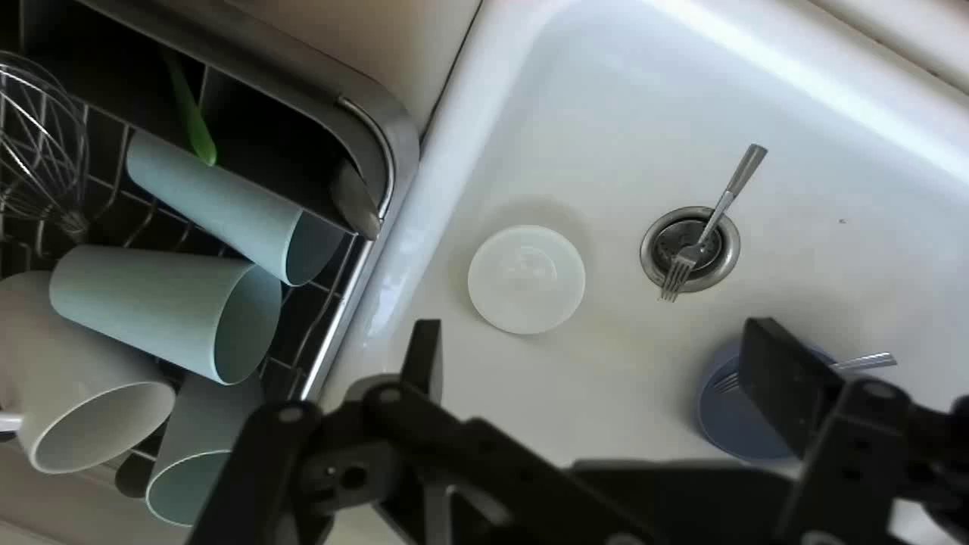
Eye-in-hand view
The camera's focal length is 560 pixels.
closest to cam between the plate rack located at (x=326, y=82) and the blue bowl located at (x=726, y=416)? That's the plate rack.
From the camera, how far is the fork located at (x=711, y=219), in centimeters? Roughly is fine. About 64 centimeters from the camera.
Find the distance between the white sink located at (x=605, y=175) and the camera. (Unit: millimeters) Depth: 627 millimeters.
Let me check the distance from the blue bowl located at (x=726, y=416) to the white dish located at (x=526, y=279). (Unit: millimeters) My estimate is 304 millimeters.
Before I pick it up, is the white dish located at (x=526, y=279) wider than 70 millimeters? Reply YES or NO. YES
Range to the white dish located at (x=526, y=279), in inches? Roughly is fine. 26 inches, roughly.
